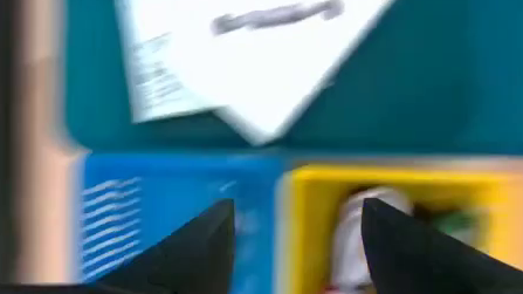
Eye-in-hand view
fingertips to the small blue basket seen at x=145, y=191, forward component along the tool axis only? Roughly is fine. Something like 13 cm.
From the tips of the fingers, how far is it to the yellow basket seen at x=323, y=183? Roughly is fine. It measures 10 cm.
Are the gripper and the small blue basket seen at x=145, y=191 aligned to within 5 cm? No.
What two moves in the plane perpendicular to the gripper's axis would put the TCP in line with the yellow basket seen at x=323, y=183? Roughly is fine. To line the gripper up with the yellow basket seen at x=323, y=183 in its own frame, it should move 2 cm right and 3 cm down.
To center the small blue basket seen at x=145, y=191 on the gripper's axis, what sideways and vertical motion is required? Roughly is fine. The gripper should go 9 cm left and 6 cm down.
